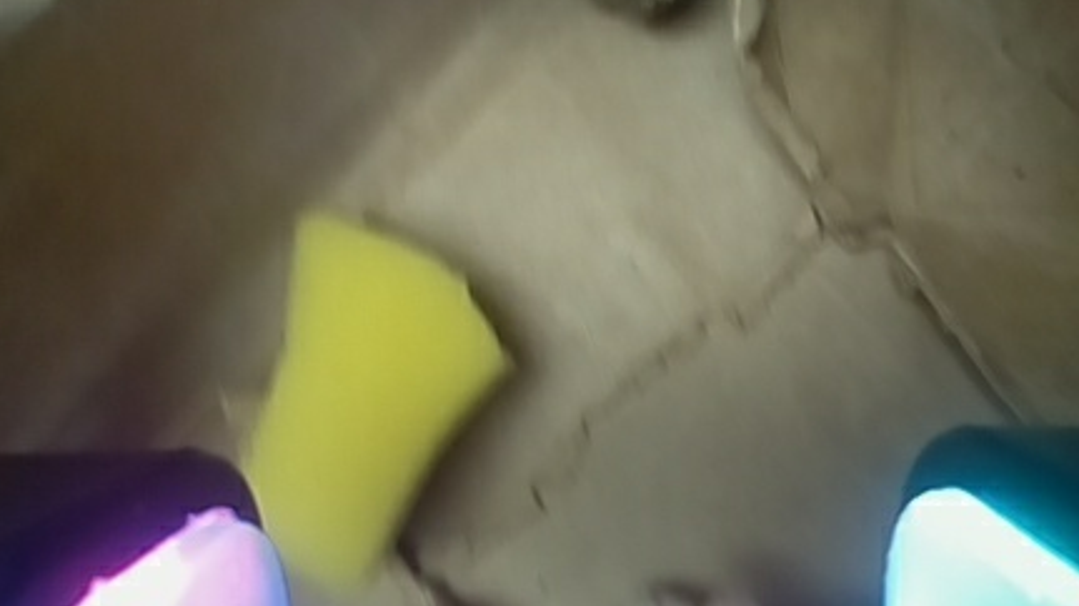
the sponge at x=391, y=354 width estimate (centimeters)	3.1
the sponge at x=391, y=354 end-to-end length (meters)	0.055
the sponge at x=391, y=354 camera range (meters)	0.137
